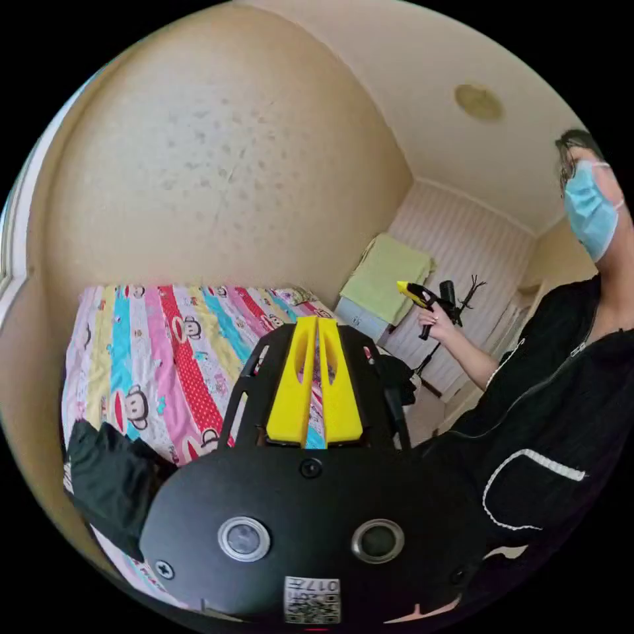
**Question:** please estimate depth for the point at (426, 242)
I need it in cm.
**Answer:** 326.6

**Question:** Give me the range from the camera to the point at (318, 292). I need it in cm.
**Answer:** 339.4

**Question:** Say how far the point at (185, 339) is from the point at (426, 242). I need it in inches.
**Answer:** 166.5

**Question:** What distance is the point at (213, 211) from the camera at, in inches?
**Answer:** 57.3

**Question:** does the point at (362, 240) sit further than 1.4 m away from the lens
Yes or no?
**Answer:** yes

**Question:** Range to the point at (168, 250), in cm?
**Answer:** 135.2

